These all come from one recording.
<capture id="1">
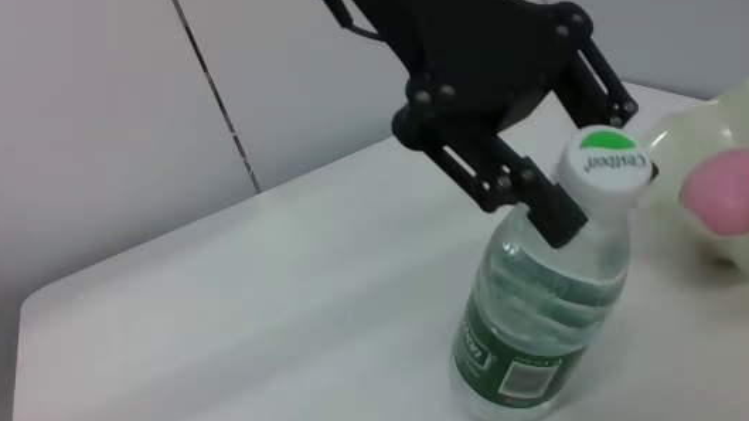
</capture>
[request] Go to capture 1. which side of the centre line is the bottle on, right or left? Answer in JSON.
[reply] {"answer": "right"}
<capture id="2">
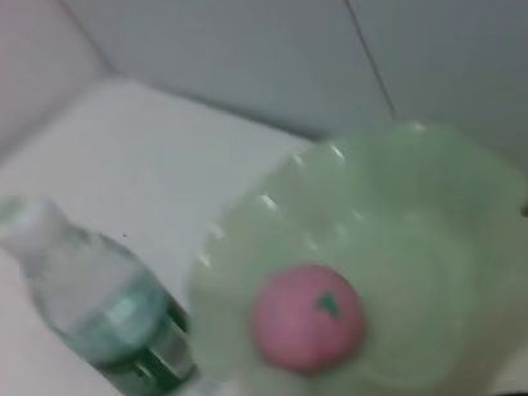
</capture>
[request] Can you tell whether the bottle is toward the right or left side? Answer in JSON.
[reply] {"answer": "left"}
